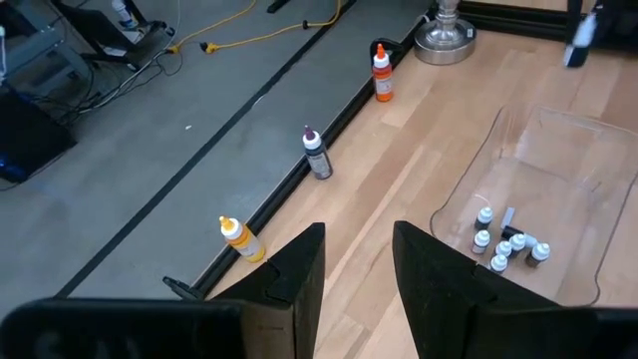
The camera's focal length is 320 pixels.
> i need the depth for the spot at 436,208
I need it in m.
0.50
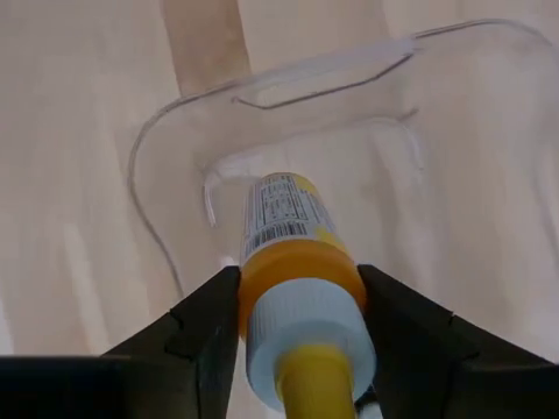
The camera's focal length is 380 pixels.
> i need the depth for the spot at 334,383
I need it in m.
0.07
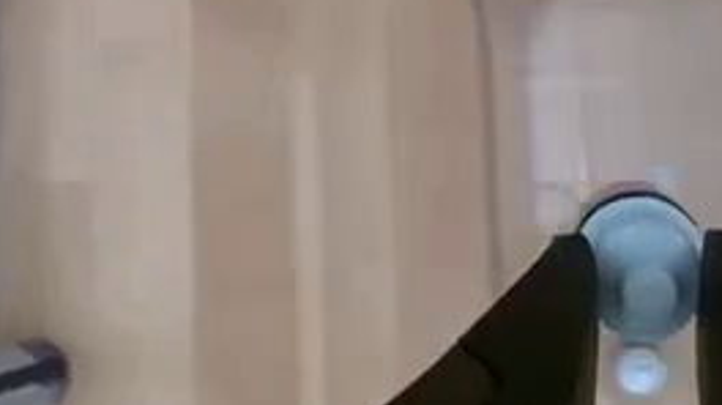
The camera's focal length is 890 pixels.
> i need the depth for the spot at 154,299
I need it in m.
0.43
